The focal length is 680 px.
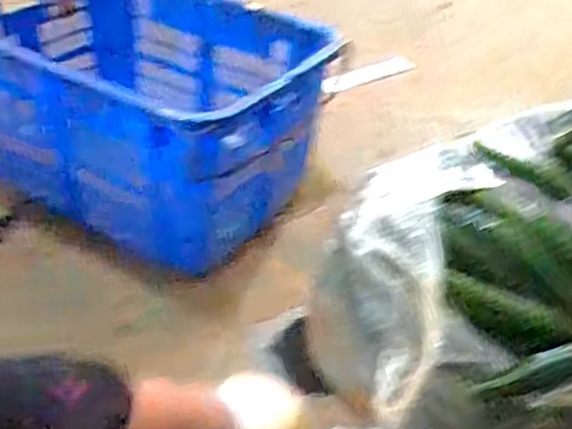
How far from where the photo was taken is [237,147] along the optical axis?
108.9 cm

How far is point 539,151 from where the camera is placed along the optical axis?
916mm

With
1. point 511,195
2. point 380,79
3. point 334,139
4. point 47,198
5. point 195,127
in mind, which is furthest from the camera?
point 380,79

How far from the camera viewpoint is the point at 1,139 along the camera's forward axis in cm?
126.6

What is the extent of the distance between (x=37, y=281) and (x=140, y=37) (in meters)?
0.55

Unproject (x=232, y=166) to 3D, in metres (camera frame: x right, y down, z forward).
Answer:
(-0.088, -0.079, 1.118)

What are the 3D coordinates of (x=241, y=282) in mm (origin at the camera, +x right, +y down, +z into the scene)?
(-81, 123, 1254)

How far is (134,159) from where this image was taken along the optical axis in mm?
1169

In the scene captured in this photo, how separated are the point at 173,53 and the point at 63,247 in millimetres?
497

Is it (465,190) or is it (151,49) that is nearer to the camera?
(465,190)

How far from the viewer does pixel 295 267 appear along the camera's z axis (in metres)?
1.25

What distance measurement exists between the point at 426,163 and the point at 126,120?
0.51 m

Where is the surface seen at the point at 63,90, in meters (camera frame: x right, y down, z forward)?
(-0.364, -0.204, 1.131)

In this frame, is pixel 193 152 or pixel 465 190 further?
pixel 193 152

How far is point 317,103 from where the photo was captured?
48.79 inches

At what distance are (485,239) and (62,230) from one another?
32.22 inches

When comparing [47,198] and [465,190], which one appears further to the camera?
[47,198]

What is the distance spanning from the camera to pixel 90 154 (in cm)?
119.6

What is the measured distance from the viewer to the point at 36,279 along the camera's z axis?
1.26 m

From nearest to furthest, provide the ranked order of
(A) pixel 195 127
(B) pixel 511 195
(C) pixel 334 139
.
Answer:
(B) pixel 511 195 → (A) pixel 195 127 → (C) pixel 334 139

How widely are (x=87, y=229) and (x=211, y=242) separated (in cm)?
22.6

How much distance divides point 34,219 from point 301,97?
0.54m

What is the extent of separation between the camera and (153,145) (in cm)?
112.8
